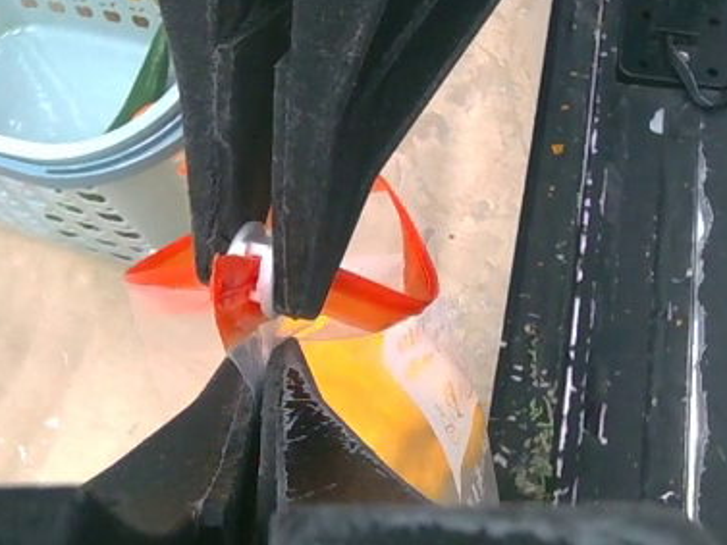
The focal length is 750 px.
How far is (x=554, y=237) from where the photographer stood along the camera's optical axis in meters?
0.443

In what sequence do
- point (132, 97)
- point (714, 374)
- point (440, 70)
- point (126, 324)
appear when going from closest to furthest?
point (440, 70)
point (714, 374)
point (126, 324)
point (132, 97)

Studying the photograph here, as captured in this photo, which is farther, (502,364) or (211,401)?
(502,364)

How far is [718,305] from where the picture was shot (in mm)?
412

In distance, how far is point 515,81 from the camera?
485 millimetres

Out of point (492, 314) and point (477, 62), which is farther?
point (477, 62)

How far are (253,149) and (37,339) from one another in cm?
36.1

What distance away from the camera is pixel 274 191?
0.113 m

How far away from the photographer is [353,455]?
0.089 meters

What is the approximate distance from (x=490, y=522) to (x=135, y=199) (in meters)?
0.316

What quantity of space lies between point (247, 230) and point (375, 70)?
0.034m

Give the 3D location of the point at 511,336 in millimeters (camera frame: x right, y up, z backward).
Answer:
(81, -34, -422)

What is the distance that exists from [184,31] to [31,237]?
1.299ft

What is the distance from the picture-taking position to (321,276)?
4.94 inches

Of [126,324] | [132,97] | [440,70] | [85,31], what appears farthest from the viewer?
[85,31]

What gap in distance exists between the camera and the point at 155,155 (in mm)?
273

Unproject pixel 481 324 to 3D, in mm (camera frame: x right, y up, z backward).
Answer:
(64, -28, -421)

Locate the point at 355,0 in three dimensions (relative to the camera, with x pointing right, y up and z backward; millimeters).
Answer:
(-1, 33, -91)

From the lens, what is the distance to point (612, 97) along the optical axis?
47.5 cm

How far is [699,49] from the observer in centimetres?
47.3

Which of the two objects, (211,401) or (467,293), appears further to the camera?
(467,293)

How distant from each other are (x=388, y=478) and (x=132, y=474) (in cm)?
2.8
